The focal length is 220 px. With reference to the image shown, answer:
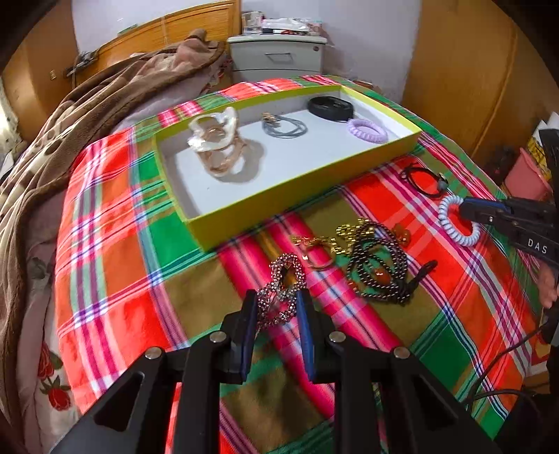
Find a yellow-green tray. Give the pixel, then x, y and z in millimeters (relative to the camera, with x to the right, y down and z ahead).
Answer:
(244,223), at (-21, -11, 145)

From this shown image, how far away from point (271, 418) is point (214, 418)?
7.1cm

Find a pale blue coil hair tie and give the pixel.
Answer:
(448, 225)

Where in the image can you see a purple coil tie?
(367, 130)

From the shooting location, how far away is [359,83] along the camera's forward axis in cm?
90.8

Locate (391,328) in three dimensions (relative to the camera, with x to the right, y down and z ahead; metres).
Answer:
(0.074, 0.057, 0.116)

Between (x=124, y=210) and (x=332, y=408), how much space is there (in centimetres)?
22.9

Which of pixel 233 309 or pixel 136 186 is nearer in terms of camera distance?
pixel 233 309

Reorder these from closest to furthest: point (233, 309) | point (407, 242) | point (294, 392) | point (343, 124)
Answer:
point (294, 392)
point (233, 309)
point (407, 242)
point (343, 124)

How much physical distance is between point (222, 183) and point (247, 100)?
12.7cm

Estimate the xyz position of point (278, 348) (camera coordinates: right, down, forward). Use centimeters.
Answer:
(0.1, 6.2, 11.3)

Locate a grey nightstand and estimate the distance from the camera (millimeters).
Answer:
(276, 56), 647 millimeters

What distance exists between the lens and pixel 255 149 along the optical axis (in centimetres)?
20.5

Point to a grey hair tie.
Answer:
(284, 126)

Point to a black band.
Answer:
[330,108]

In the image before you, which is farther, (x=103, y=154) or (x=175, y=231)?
(x=103, y=154)

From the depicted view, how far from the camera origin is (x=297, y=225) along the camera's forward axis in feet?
0.513

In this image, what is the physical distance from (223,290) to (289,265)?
0.149 ft

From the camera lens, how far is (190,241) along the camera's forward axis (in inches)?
5.88

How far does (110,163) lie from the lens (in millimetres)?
203

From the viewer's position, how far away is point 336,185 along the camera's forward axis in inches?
6.95

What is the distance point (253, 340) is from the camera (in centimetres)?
8.3

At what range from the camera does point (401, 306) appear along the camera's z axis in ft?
0.404
